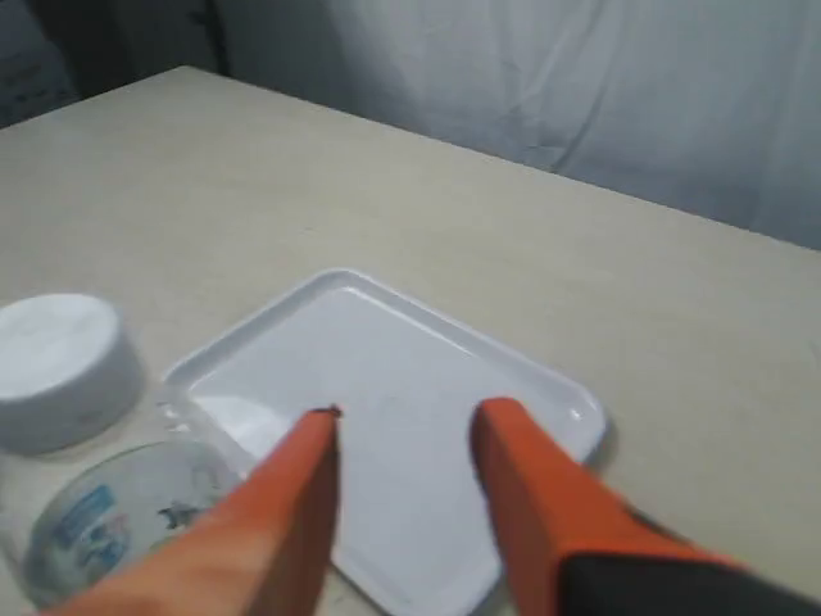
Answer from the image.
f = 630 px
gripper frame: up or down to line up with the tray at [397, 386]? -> The gripper should go down.
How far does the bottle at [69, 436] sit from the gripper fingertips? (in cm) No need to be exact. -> The gap is 9 centimeters.
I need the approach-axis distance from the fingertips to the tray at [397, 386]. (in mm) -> Roughly 287 millimeters ahead of the tips.
